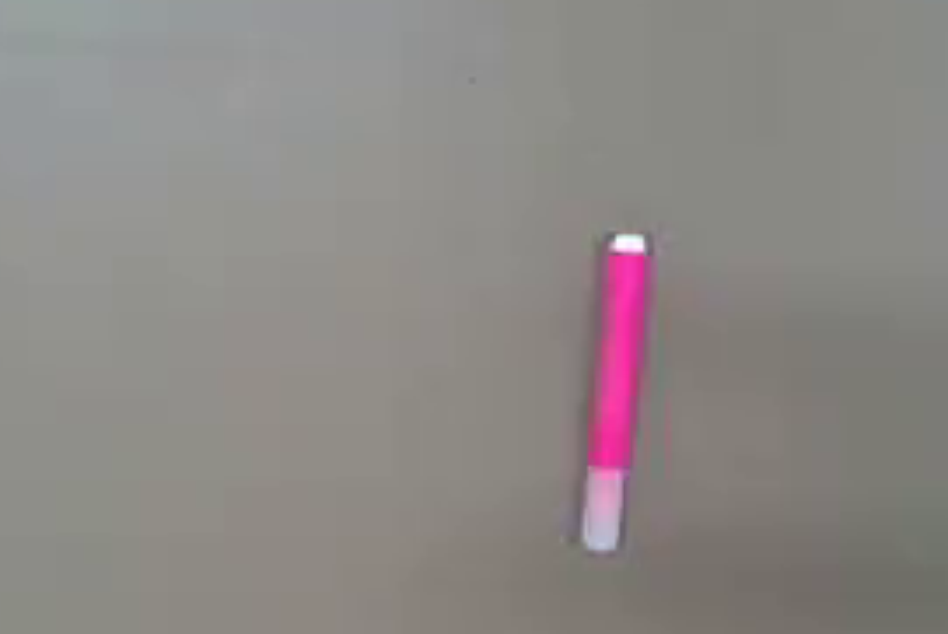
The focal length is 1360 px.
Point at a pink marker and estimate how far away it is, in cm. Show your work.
Pixel: (631, 250)
Endpoints: (600, 552), (631, 235)
Size in pixels = √((631 - 600)² + (552 - 235)²) = 319 px
Real size ≈ 13.4 cm
Depth = focal length · real size / size in pixels = 1360 · 13.4 / 319 = 57.1 cm
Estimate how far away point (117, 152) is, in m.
0.56
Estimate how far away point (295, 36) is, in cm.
54.3
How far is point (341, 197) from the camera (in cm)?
55.8
